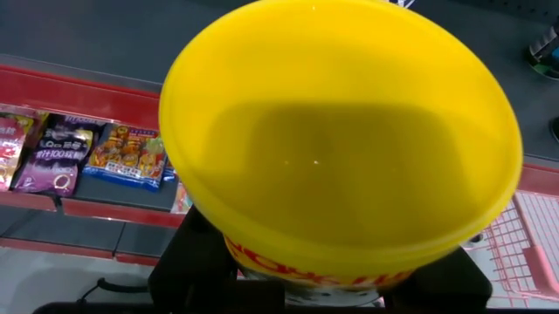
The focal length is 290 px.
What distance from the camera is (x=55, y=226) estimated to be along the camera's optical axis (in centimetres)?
92.2

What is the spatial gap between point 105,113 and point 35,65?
0.234 feet

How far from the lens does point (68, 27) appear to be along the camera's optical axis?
296 millimetres

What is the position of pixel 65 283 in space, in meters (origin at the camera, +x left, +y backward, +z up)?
(0.675, -0.925, -0.394)

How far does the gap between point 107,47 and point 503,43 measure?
1.772 ft

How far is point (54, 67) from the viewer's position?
270 mm

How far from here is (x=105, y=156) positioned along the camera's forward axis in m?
0.629

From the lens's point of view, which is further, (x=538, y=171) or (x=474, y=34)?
(x=474, y=34)

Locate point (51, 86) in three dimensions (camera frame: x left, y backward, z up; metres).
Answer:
(0.211, -0.270, 0.069)

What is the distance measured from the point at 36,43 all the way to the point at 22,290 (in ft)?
3.215

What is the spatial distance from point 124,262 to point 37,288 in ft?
0.864

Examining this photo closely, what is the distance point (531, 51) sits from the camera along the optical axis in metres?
0.414

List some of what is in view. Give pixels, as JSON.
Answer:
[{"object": "yellow lid", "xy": [340, 131]}, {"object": "red wire cart", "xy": [534, 240]}]

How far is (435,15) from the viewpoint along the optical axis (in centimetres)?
43.7

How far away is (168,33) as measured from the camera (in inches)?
12.45

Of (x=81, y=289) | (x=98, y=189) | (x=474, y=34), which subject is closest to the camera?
(x=474, y=34)

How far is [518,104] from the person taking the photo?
0.368 m

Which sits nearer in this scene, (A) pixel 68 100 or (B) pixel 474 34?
(A) pixel 68 100
